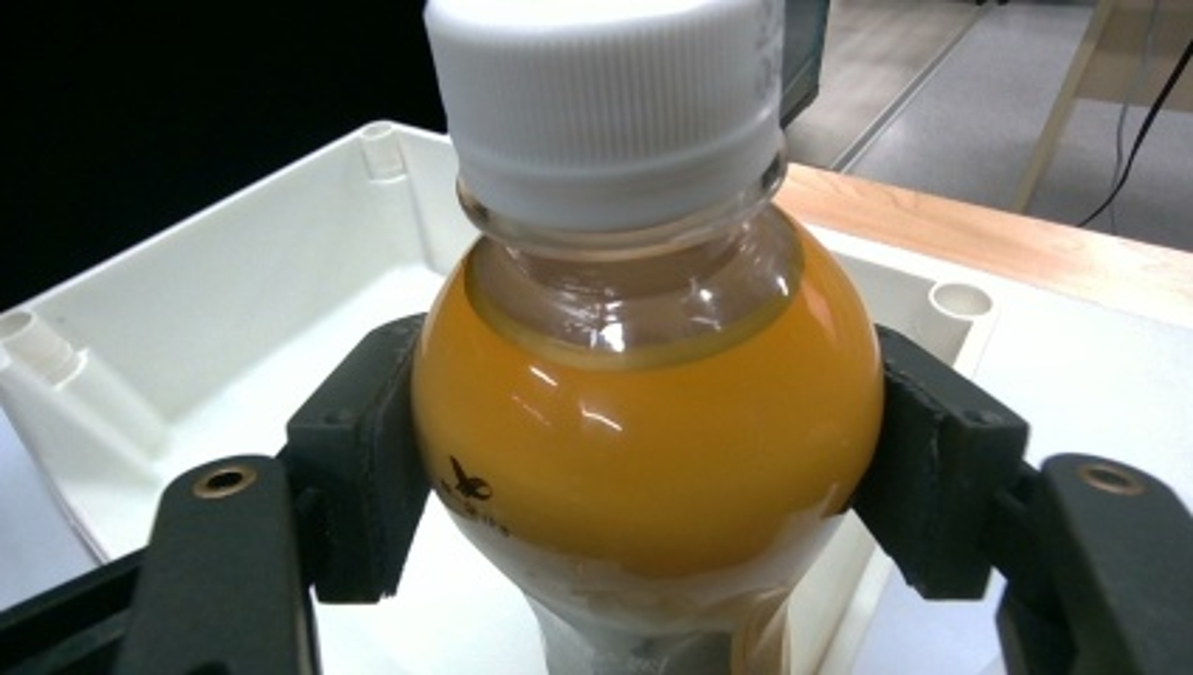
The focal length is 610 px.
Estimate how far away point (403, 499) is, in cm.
8.2
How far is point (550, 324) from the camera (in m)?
0.07
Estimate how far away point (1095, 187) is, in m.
1.50
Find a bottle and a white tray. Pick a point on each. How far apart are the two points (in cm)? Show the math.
Bottle: at (648, 372), depth ≈ 6.5 cm
White tray: at (167, 358), depth ≈ 26.6 cm
Difference across the image ≈ 19.3 cm
Depth difference = 26.6 − 6.5 = 20.1 cm
Straight-line distance = √(difference across the image² + depth difference²) = √(19.3² + 20.1²) = 27.9 cm
